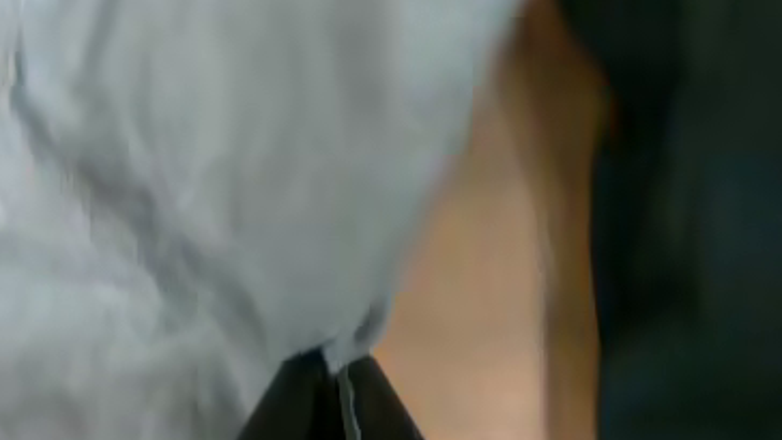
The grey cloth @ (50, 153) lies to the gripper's left.
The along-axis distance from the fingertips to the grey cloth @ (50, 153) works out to 150 millimeters.
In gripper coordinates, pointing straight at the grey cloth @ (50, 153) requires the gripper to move down.
